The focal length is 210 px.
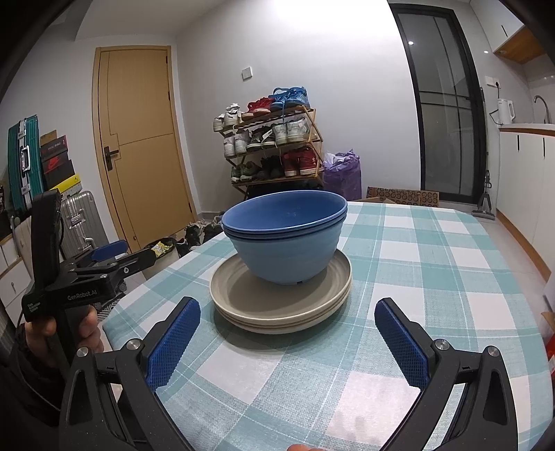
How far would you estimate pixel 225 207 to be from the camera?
208.4 centimetres

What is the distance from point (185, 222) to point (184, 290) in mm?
2038

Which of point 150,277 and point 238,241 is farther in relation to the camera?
point 150,277

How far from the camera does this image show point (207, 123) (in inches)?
67.60

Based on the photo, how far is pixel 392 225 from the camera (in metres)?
0.467

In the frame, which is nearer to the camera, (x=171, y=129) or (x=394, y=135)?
(x=394, y=135)

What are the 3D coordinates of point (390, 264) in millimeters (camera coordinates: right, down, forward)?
(173, 42, 330)

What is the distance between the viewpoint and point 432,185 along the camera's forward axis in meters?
1.629

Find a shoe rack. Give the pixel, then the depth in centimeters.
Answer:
[274,139], 121.6 centimeters

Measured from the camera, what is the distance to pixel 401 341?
75 mm

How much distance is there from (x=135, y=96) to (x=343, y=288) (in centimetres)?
232.4

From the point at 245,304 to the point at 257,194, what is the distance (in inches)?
57.47

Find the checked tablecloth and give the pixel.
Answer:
[399, 278]

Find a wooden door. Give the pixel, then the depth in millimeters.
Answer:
[139, 139], 1473 millimeters

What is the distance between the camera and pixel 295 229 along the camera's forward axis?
21.1 cm

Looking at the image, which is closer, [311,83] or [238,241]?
[238,241]

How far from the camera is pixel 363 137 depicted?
119.3 centimetres

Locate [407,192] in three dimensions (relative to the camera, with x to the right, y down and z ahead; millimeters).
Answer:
(760, -302, 1173)

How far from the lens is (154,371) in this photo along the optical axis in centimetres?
5.7

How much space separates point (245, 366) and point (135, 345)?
0.167 meters
